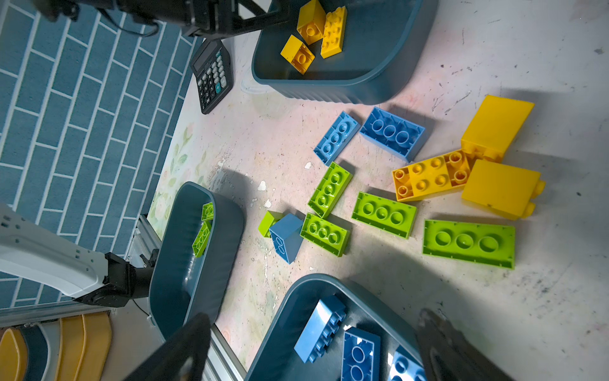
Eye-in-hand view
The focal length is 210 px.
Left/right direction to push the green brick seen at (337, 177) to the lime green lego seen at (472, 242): right.
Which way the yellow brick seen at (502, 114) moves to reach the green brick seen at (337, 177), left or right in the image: left.
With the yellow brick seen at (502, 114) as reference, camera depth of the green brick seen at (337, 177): farther.
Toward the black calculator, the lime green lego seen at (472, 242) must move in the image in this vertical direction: up.
